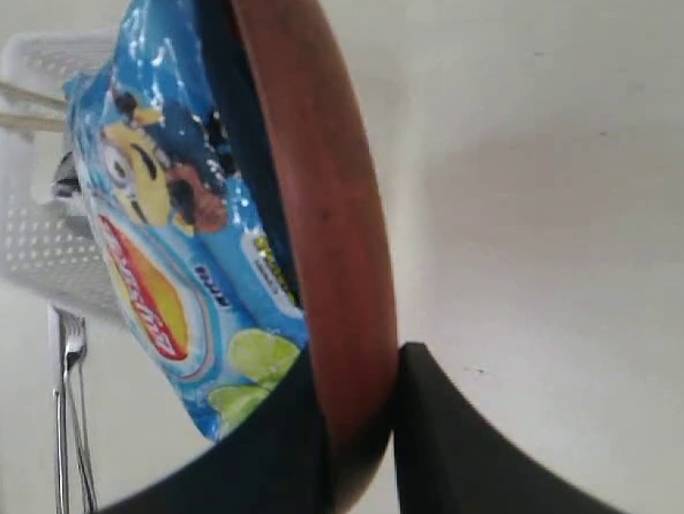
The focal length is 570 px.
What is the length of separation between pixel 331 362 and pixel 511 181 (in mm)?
189

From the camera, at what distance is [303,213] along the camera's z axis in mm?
87

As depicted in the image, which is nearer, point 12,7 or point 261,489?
point 261,489

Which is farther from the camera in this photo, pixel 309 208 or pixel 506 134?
pixel 506 134

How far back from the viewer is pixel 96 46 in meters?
0.37

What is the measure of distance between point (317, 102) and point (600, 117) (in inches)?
7.39

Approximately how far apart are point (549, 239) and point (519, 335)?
4.6cm

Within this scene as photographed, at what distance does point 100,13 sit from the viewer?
0.43 m

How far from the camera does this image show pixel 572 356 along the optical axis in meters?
0.25

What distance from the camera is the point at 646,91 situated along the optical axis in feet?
0.74

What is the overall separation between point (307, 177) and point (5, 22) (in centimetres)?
56.1

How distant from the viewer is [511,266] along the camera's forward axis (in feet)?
0.85

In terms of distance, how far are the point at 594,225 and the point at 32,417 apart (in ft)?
1.67

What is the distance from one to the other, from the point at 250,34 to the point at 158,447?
39.4 cm

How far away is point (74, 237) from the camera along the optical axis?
397 mm

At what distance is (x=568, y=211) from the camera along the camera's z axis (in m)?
0.24

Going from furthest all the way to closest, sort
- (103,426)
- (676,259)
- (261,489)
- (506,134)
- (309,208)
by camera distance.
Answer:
(103,426) → (506,134) → (676,259) → (309,208) → (261,489)

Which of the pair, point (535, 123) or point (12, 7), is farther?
point (12, 7)

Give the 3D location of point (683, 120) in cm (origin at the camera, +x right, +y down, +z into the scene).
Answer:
(13.1, -5.2, 21.7)

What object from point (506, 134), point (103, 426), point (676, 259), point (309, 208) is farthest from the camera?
point (103, 426)

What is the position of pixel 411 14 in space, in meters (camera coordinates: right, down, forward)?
(0.035, -0.122, 0.283)

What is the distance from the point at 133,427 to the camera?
1.430 feet

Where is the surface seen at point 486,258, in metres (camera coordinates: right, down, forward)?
(0.067, 0.001, 0.265)
